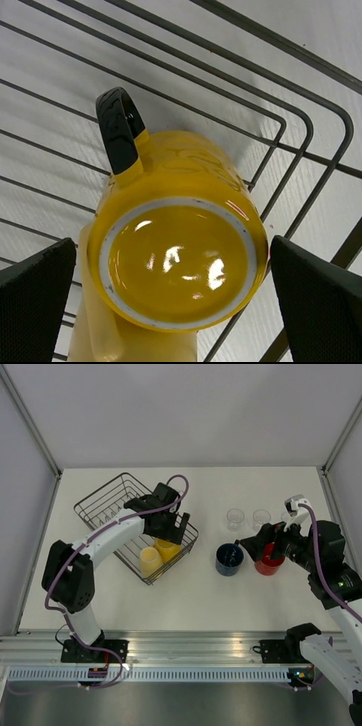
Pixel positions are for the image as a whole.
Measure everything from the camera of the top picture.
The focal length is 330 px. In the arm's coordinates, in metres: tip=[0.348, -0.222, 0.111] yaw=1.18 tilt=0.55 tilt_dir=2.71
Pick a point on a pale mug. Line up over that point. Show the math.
Pale mug: pixel (131, 361)
Going straight down, the gripper lands at: (170, 243)
Error right in the picture ≈ -0.019 m
Error up in the picture ≈ -0.054 m
Picture right, in the arm's axes = (cos(yaw), sin(yaw)) = (cos(1.18), sin(1.18)) = (0.381, 0.925)
Picture up, in the arm's axes = (-sin(yaw), cos(yaw)) = (-0.925, 0.381)
Move = error right * picture right + error up * picture up = -0.019 * (0.381, 0.925) + (-0.054) * (-0.925, 0.381) = (0.043, -0.038) m
New position = tip + move = (0.348, -0.222) + (0.043, -0.038) = (0.391, -0.260) m
Distance to move = sqrt(0.043^2 + (-0.038)^2) = 0.057 m
Lined up before the move (within 0.02 m)? 0.057 >= 0.02, so no
